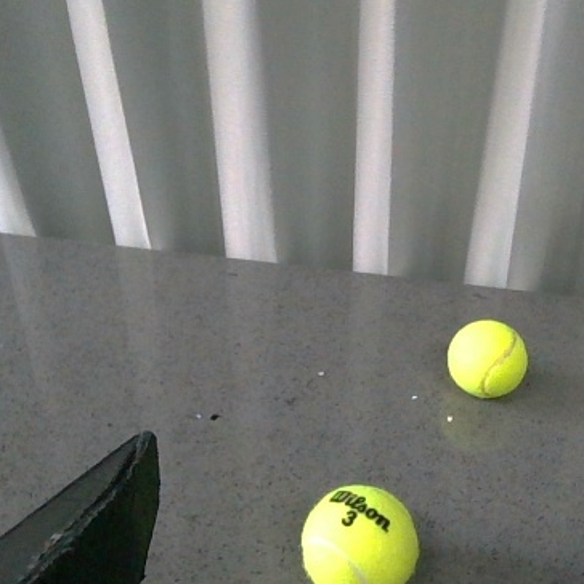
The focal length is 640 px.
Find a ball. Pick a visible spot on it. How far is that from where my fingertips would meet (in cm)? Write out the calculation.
Where the fingertips would meet: at (413, 460), depth ~ 10.2 cm
Ball: at (360, 539), depth ~ 35.4 cm
Ahead = object depth - fingertip depth = 35.4 - 10.2 = 25.2 cm
Right of the fingertips ~ -0.7 cm
Down from the fingertips ~ 9.7 cm
Straight-line distance = sqrt(ahead**2 + right**2 + down**2) = sqrt(25.2**2 + (-0.7)**2 + 9.7**2) = 27.0 cm
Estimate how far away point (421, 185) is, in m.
0.693
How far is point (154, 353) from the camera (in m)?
0.597
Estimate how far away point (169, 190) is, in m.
0.765
